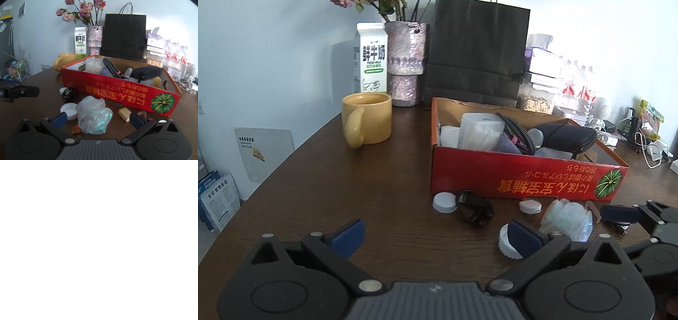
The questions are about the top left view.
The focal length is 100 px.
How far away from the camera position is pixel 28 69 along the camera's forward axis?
57.26 inches

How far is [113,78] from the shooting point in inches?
8.26

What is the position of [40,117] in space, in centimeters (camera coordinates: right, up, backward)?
(-13.4, -8.2, -17.9)

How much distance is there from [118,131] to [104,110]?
0.074 meters

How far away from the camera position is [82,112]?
0.128 metres

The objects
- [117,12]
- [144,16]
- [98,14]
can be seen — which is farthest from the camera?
[98,14]

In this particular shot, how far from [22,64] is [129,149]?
182.1 centimetres

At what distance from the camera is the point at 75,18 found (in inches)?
20.72

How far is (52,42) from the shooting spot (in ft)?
3.040

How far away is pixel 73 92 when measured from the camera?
10.11 inches

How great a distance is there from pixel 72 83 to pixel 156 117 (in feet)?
0.797

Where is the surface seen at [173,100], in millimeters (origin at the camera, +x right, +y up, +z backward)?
(168, -42, -166)

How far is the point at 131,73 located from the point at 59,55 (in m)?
0.365

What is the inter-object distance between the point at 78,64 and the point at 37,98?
0.185 m

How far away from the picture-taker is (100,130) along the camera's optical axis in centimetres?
11.1

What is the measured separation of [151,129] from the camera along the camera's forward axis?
0.219 feet

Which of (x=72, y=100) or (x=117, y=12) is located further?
(x=117, y=12)

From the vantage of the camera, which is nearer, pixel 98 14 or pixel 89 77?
pixel 89 77

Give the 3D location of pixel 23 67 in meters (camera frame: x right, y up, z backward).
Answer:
(-1.310, 0.263, -1.282)

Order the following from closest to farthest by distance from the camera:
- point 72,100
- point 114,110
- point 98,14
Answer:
point 114,110, point 72,100, point 98,14

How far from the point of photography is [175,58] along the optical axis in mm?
438

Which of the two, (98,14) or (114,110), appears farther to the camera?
(98,14)

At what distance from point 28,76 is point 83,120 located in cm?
189.9
